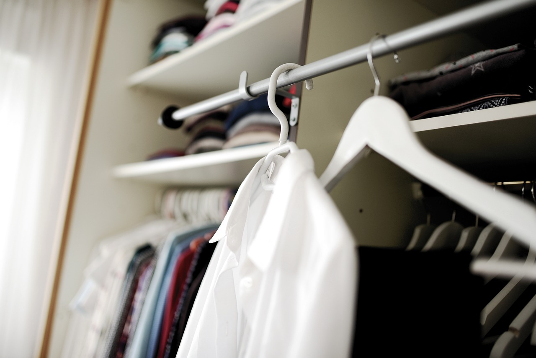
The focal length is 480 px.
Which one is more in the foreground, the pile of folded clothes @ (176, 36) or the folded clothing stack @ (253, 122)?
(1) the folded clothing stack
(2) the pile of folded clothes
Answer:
1
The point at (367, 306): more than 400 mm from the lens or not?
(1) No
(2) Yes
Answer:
2
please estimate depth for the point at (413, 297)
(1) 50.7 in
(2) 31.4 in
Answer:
2
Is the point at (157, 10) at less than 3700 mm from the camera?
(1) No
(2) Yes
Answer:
2
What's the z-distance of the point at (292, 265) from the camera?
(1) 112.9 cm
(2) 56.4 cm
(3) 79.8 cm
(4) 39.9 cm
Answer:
3
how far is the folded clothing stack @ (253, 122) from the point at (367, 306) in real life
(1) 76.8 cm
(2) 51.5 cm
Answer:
1
